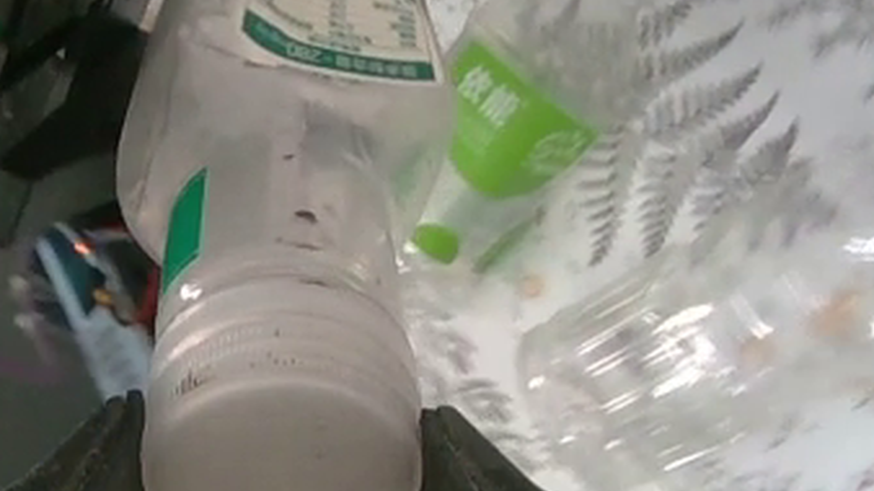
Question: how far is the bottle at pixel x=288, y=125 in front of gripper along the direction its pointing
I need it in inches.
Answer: 2.5

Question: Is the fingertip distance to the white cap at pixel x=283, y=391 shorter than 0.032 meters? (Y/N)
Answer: Y

